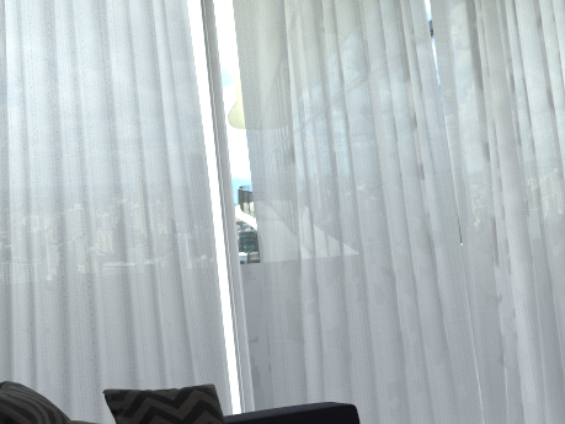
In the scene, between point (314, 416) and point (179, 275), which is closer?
point (314, 416)

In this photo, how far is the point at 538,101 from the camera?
18.6 ft

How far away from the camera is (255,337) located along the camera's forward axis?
16.1 ft

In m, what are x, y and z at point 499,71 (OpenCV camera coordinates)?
(1.08, -0.71, 5.56)

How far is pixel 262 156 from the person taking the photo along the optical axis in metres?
4.77

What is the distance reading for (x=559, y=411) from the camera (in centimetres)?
550

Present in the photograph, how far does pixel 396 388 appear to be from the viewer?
5.00 metres

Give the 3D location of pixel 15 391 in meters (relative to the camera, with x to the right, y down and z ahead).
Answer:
(-0.81, 0.54, 3.27)

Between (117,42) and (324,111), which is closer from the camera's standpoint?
(117,42)

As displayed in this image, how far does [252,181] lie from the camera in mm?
4734

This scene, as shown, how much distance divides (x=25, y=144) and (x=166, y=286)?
2.77 feet

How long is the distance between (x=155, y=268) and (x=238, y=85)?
1014mm

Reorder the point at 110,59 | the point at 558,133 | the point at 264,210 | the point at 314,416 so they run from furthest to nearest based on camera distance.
the point at 558,133 → the point at 264,210 → the point at 110,59 → the point at 314,416

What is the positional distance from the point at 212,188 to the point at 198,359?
0.75 m

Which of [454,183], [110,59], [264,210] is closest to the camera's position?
[110,59]

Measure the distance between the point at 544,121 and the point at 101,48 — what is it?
7.93ft

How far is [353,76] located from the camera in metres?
5.10

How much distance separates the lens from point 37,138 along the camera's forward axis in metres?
4.33

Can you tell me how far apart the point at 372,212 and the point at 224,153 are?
0.75 meters

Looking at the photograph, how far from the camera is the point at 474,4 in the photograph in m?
5.46

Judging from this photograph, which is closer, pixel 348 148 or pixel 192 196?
pixel 192 196

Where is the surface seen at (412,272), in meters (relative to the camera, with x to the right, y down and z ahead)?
(0.59, 0.27, 5.11)

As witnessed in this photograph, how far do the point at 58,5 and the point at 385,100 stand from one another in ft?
5.34
